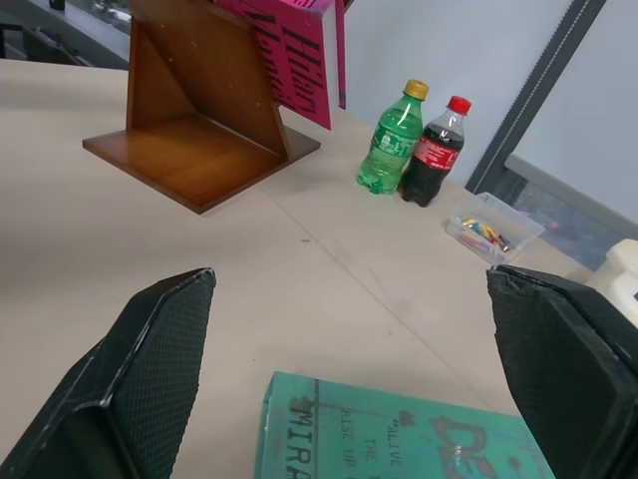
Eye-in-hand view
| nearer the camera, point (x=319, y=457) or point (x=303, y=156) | Point (x=319, y=457) |
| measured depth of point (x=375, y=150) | 21 inches |
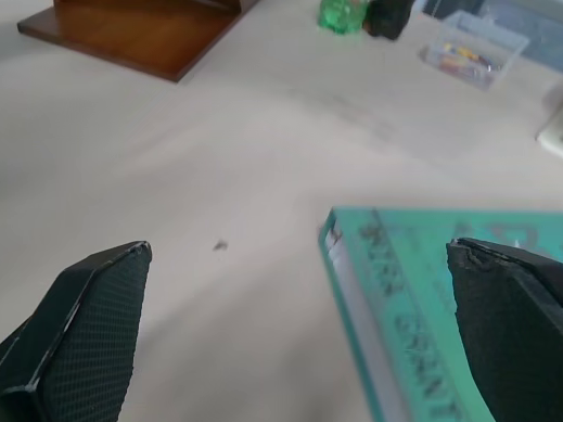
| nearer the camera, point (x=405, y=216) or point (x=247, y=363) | Point (x=247, y=363) |
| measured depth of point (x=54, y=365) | 2 inches |
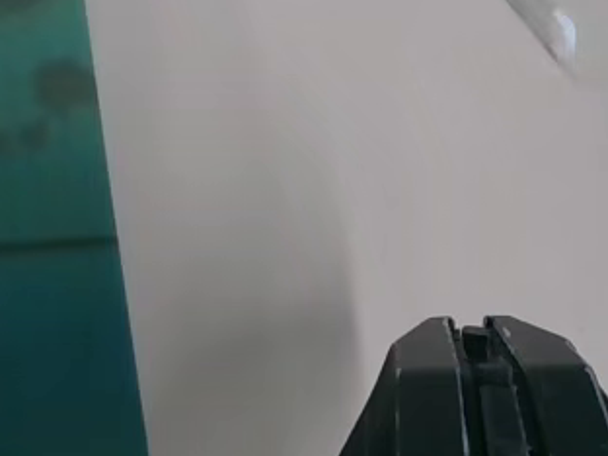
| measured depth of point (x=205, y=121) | 5 inches |
